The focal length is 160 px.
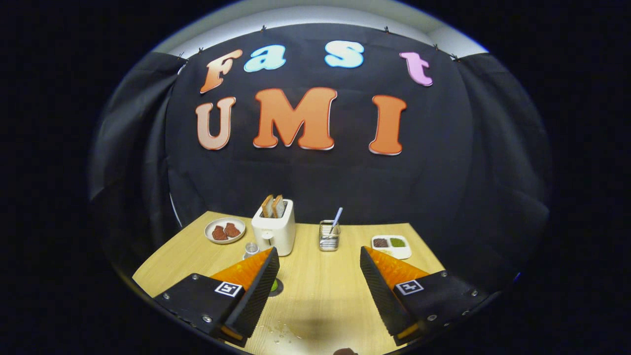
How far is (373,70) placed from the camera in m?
0.525

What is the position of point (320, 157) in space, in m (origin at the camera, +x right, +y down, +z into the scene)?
(0.000, -0.124, 0.651)

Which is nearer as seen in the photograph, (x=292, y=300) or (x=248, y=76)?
(x=292, y=300)

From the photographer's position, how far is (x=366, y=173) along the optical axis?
65.6 cm

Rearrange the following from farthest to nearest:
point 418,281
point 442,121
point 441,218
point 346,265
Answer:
1. point 441,218
2. point 442,121
3. point 346,265
4. point 418,281

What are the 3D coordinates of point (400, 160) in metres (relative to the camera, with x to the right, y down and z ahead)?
(0.345, -0.116, 0.630)

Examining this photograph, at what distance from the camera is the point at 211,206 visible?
2.697ft

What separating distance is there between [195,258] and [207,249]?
77mm

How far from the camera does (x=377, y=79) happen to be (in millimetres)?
537

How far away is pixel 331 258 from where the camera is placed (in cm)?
50.9

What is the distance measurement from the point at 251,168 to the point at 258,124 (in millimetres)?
236

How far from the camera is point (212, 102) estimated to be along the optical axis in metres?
0.616

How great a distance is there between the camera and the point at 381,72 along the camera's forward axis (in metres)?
0.523

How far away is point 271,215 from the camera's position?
20.51 inches

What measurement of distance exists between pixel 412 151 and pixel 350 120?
312 mm

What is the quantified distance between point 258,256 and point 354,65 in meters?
0.824

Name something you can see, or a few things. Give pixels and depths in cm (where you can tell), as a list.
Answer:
- wire utensil holder (328,236)
- small clear glass cup (251,250)
- white two-part dish (391,245): 52.4 cm

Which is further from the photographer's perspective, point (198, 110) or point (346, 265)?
point (198, 110)
